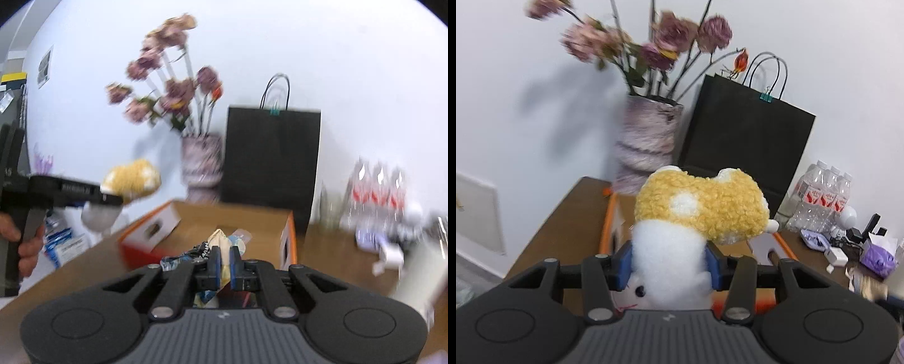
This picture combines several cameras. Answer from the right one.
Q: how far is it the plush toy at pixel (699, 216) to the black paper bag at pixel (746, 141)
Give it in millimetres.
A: ~378 mm
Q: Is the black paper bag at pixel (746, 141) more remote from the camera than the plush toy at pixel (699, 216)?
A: yes
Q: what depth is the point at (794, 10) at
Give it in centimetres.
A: ~43.8 cm
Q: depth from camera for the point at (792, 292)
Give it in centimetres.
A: ~6.7 cm
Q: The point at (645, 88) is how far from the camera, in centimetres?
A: ~43.1 cm
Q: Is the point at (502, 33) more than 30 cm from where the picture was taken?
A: yes
